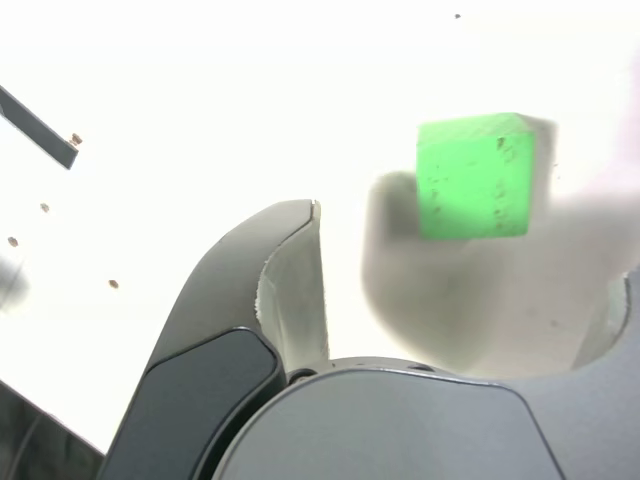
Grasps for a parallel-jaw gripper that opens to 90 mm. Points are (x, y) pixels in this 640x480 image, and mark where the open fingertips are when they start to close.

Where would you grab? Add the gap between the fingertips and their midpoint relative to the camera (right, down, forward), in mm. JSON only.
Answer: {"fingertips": [[392, 171], [546, 160]], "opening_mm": 62, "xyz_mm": [63, -32, 165]}

